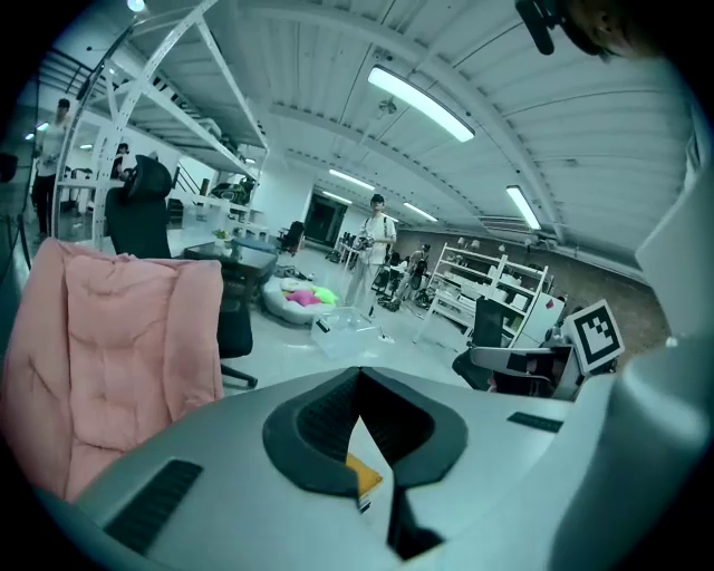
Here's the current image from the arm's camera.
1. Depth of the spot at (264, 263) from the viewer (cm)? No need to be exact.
About 118 centimeters
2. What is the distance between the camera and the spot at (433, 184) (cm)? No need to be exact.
About 305 centimeters
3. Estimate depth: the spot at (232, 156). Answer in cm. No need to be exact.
About 106 centimeters
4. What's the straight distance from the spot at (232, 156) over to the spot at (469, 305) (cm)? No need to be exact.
About 304 centimeters
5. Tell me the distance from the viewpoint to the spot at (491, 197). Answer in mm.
About 2726 millimeters
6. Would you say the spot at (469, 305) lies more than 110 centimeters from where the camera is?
Yes
